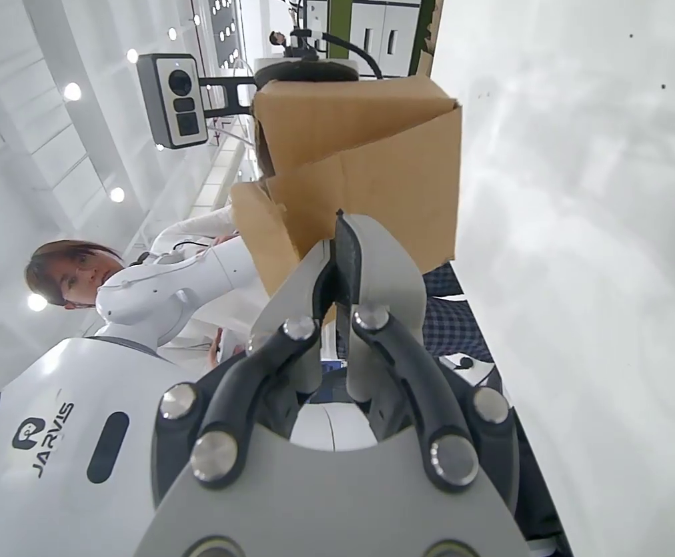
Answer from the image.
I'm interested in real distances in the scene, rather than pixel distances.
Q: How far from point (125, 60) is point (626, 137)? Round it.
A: 5.9m
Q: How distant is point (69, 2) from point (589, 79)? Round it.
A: 5.4m
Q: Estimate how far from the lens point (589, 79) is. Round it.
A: 0.2m
